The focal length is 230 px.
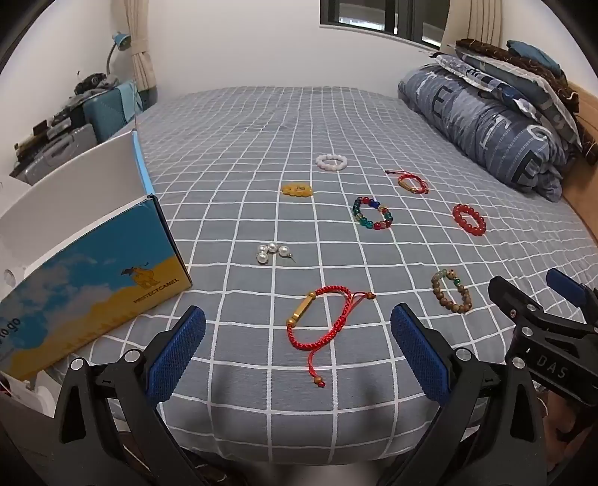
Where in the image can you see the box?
[89, 284]

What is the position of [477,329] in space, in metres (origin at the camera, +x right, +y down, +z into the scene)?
(0.191, 0.089, 0.175)

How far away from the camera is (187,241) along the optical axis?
0.265 metres

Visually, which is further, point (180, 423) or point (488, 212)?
point (488, 212)

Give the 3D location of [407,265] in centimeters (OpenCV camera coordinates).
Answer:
(12.8, 2.3, 24.4)

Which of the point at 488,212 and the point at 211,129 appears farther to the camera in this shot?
the point at 211,129

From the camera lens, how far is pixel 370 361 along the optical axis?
0.161 metres

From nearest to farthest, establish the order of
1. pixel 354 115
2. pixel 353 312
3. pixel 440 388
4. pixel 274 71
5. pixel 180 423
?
pixel 440 388
pixel 180 423
pixel 353 312
pixel 354 115
pixel 274 71

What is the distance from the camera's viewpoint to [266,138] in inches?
21.98

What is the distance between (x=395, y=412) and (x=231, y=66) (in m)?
1.406

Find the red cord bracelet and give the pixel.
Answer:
(321, 317)

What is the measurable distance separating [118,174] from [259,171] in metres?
0.251

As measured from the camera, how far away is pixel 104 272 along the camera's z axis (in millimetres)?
138

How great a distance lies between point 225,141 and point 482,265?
0.623m

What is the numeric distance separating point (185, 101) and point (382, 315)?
1243 millimetres

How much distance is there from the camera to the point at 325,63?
0.914 metres

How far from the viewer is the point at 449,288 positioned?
222mm

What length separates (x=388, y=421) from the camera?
0.124 meters

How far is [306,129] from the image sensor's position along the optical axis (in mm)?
631
